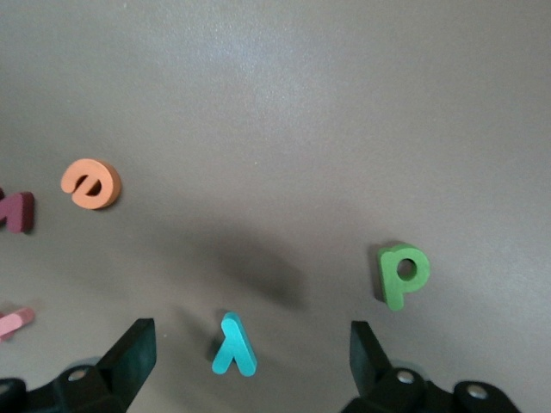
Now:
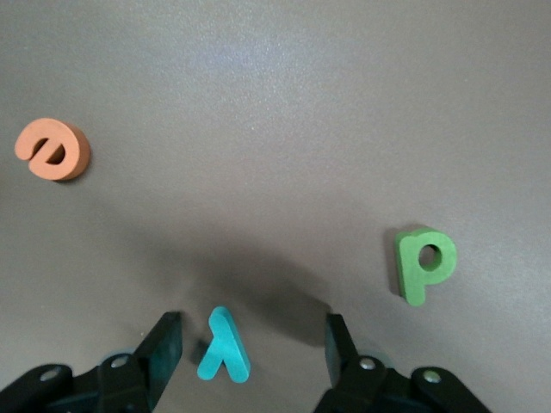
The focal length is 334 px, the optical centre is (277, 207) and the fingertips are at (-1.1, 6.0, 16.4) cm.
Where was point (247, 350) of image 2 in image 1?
[254, 348]
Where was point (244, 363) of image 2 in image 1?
[252, 359]
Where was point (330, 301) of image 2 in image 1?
[325, 306]
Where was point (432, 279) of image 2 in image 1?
[409, 287]
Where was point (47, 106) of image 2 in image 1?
[86, 148]
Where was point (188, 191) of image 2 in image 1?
[203, 215]
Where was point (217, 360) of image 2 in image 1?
[228, 357]
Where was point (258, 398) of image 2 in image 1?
[265, 389]
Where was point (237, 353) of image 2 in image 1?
[245, 351]
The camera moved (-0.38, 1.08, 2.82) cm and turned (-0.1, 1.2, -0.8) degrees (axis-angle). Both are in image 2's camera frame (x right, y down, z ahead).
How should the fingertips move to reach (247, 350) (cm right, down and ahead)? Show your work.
Same point in image 1: (254, 348)
Lens distortion: small
Corrected for the turn = (254, 348) rotated by (0.1, -1.2, 0.8) degrees = (245, 347)
Disparity in y = 347 - 350 = -3 px, too small to triangulate
Depth by eye ~ 15.8 cm
Right of the camera = (x - centre x) * depth / focal length = (247 - 277) * 15.8 / 334 = -1.4 cm
Down from the camera = (y - centre y) * depth / focal length = (350 - 207) * 15.8 / 334 = 6.8 cm
Offset = (right, down, depth) - fingertips = (-1.4, 6.8, 15.8) - (-1.1, 6.0, 16.4) = (-0.3, 0.8, -0.6) cm
Between the fingers? yes
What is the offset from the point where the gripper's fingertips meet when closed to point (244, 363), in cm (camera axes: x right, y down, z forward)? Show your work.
Same point in image 1: (252, 359)
Lens distortion: small
Corrected for the turn = (252, 359) rotated by (0.1, -1.2, 0.8) degrees = (243, 358)
Disparity in y = 358 - 363 = -5 px, too small to triangulate
Depth by eye ~ 15.2 cm
Right of the camera = (x - centre x) * depth / focal length = (244 - 277) * 15.2 / 334 = -1.5 cm
Down from the camera = (y - centre y) * depth / focal length = (363 - 207) * 15.2 / 334 = 7.1 cm
Offset = (right, down, depth) - fingertips = (-1.5, 7.1, 15.2) - (-1.1, 6.0, 16.4) = (-0.4, 1.1, -1.2) cm
Between the fingers? maybe
